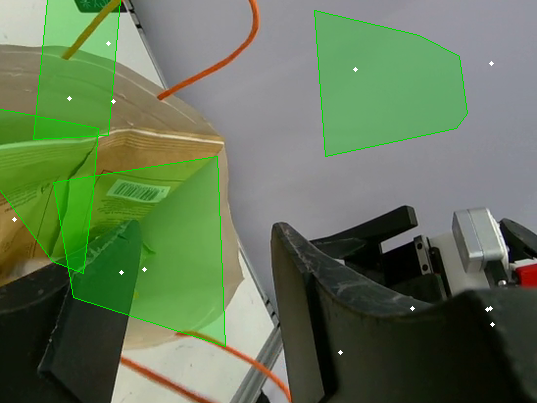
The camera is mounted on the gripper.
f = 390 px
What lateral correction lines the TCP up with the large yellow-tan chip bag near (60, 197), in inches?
left by 3.9 in

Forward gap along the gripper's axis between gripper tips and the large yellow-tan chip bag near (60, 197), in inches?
2.9 in

